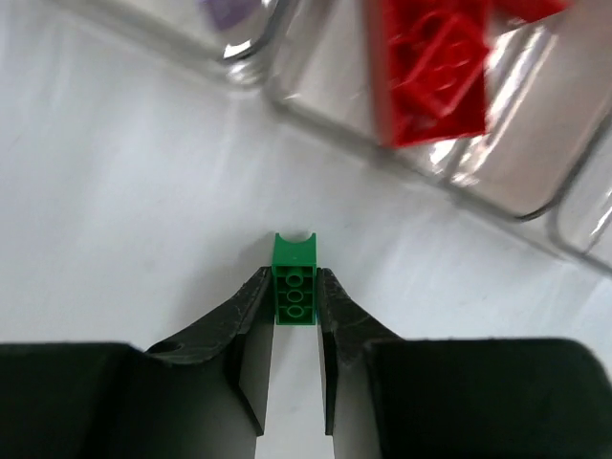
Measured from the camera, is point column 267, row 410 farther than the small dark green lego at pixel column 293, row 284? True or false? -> false
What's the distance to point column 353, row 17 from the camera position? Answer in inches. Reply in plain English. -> 5.2 inches.
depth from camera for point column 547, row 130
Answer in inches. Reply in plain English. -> Roughly 5.8 inches.
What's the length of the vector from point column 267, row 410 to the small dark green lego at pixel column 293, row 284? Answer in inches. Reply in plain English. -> 2.4 inches or so.
